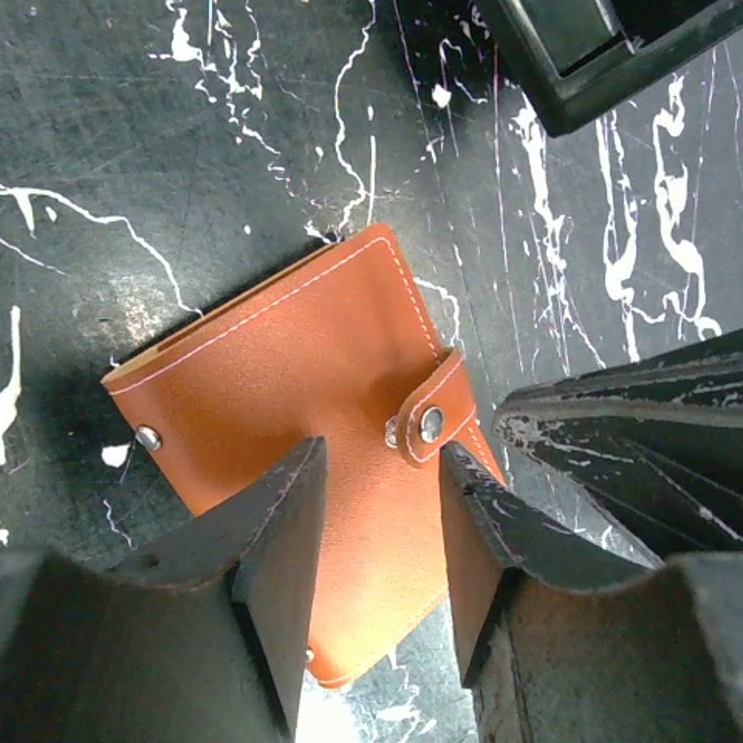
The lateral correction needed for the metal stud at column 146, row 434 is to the left.
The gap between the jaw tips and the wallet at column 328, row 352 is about 2.8 centimeters.
